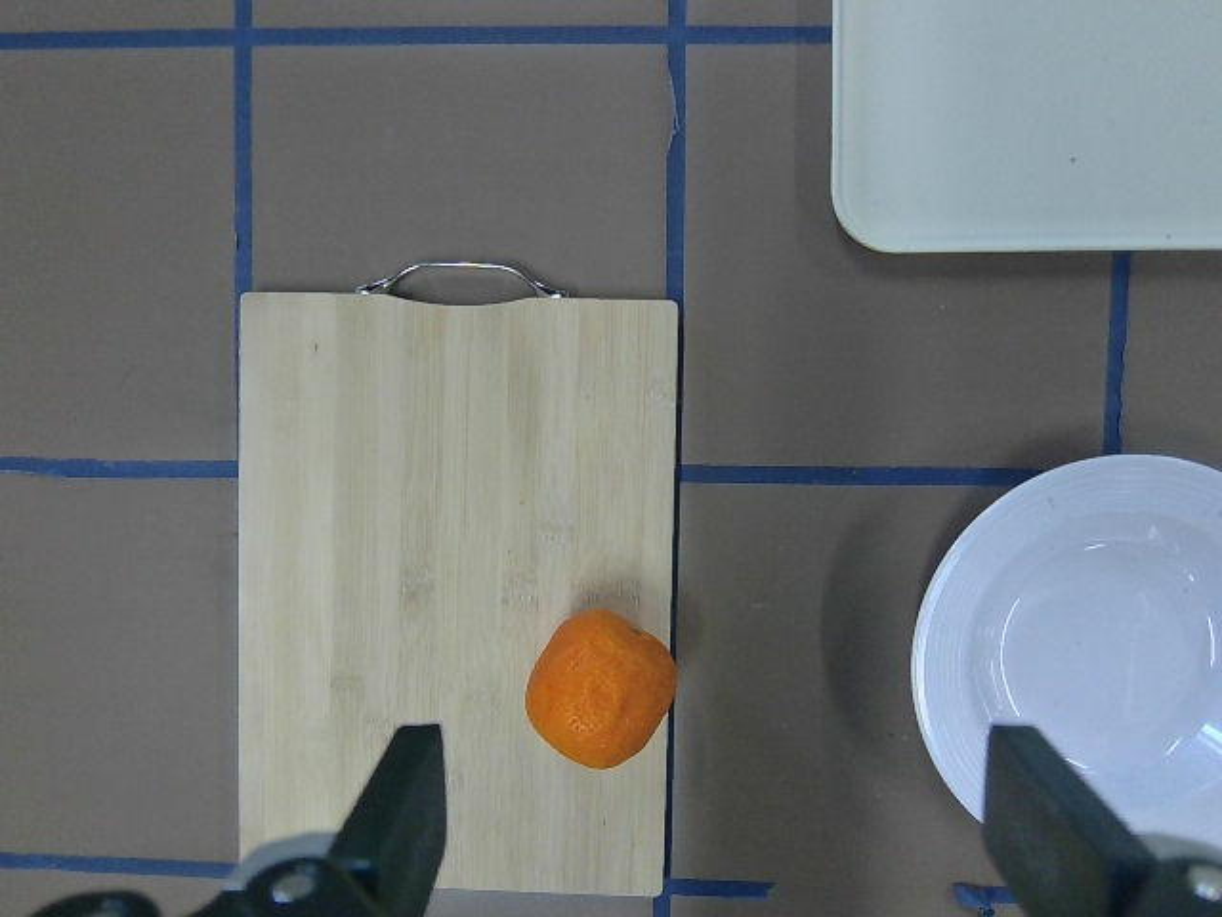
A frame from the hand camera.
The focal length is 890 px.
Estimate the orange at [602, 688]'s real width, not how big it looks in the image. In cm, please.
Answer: 6.8
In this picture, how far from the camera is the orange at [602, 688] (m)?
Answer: 0.428
